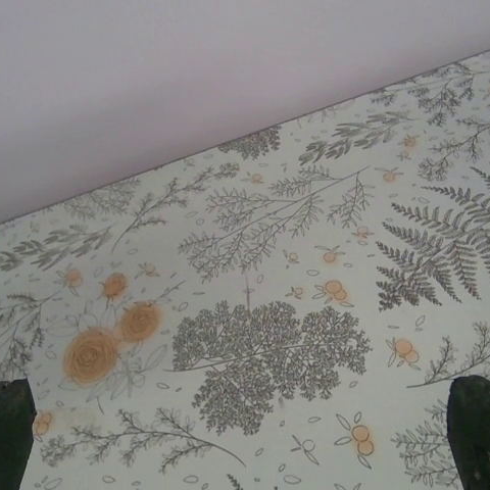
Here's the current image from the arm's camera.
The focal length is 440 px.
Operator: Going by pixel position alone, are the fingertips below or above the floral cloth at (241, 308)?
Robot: below
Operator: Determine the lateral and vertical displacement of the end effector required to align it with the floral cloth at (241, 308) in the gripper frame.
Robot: 4 mm right and 102 mm down
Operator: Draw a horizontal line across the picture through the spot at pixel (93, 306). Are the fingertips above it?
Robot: no
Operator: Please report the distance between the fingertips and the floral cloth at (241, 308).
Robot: ~218 mm
